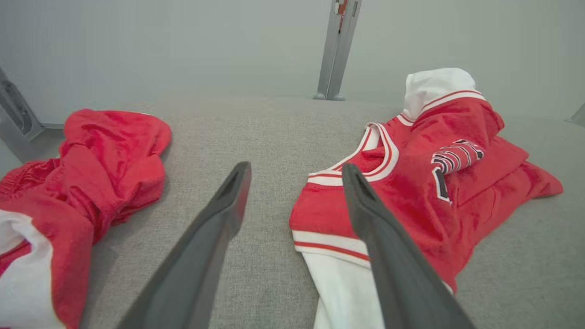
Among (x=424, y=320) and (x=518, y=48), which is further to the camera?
(x=518, y=48)

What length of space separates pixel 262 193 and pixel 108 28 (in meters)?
0.69

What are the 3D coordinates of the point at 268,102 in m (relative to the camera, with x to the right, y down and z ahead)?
(-0.043, -0.111, 0.401)

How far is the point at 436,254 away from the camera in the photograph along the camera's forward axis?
0.558 feet

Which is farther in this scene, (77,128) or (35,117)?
(35,117)

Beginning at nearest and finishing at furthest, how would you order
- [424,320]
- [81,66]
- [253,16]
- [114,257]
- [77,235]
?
1. [424,320]
2. [77,235]
3. [114,257]
4. [253,16]
5. [81,66]

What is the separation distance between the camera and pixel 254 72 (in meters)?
0.68

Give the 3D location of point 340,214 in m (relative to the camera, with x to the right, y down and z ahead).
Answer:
(0.043, 0.045, 0.206)

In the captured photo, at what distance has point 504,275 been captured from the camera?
0.21 m

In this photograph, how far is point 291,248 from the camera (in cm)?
20.6

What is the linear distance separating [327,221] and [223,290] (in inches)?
3.92

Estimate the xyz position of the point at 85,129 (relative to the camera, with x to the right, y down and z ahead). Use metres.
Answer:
(-0.227, -0.038, 0.237)

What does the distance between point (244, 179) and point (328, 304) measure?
124 mm

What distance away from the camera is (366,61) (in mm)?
668

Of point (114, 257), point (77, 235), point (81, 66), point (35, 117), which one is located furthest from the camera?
point (35, 117)

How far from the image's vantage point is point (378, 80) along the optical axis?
2.336 feet

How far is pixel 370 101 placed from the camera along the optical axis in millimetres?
759

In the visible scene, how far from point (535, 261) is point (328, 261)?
0.22 metres

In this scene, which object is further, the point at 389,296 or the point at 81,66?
the point at 81,66

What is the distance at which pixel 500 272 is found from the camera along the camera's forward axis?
0.21 m

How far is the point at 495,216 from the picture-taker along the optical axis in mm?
234

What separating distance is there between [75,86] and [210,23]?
0.49 meters

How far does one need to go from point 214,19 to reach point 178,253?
676mm
